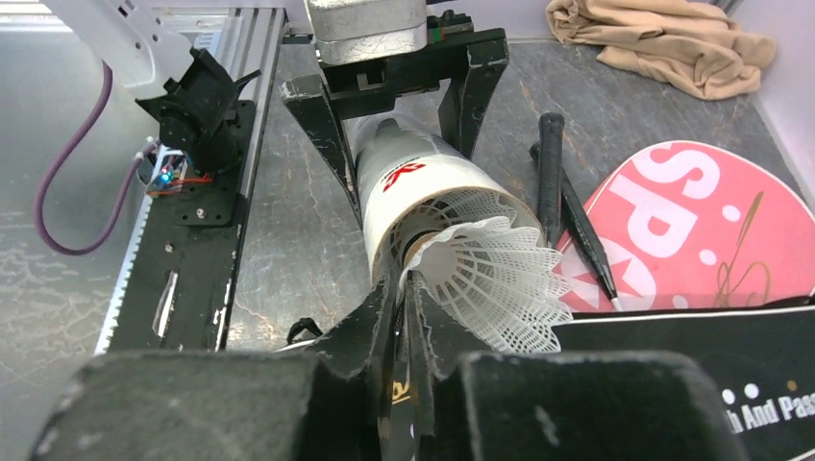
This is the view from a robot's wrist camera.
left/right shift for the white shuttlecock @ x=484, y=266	right by 0.04 m
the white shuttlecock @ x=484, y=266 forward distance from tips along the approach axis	0.02 m
